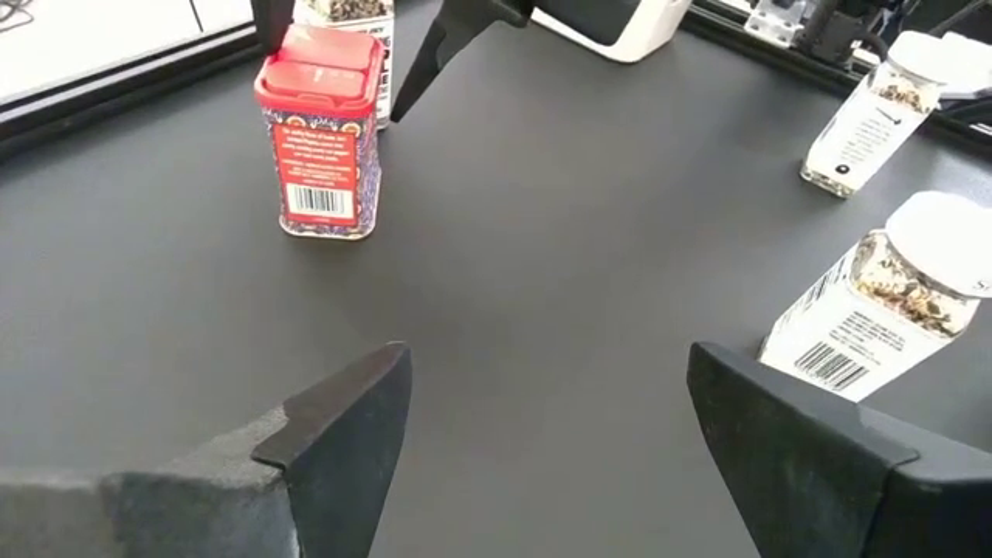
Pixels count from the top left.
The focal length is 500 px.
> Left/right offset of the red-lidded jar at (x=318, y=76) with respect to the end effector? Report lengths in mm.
left 87 millimetres
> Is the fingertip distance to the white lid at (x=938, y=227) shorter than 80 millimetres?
no
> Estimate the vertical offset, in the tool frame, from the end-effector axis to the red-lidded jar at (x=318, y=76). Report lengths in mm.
up 66 millimetres
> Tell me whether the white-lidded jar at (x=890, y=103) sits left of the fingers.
no
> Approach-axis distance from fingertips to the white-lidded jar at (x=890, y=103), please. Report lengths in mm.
roughly 260 millimetres
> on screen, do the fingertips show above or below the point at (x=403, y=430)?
above
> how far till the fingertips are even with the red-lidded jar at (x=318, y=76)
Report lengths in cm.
roughly 13.1 centimetres
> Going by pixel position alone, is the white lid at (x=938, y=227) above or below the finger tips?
above
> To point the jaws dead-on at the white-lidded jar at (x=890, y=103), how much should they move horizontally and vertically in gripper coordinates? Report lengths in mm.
right 251 millimetres / up 56 millimetres
